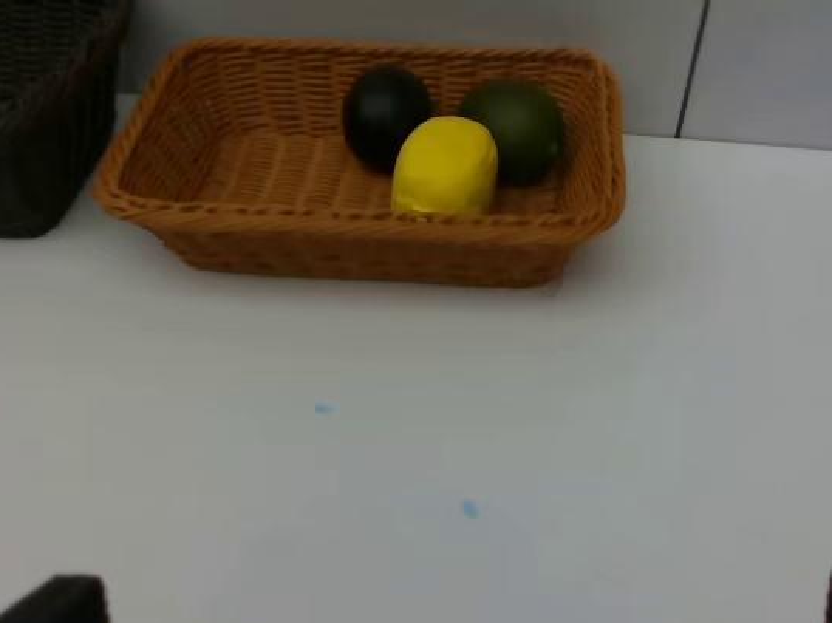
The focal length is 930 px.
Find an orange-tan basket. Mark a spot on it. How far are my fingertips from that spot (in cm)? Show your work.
Where the fingertips would meet: at (475, 616), depth ≈ 12.0 cm
Orange-tan basket: at (362, 251), depth ≈ 51.7 cm
Forward = object depth - fingertip depth = 51.7 - 12.0 = 39.7 cm
Right of the fingertips ≈ -4.7 cm
Down from the fingertips ≈ -10.1 cm
Distance = √(forward² + right² + down²) = √(39.7² + (-4.7)² + (-10.1)²) = 41.2 cm
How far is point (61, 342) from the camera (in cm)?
52.3
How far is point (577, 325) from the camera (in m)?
0.530
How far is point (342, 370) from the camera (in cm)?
50.7
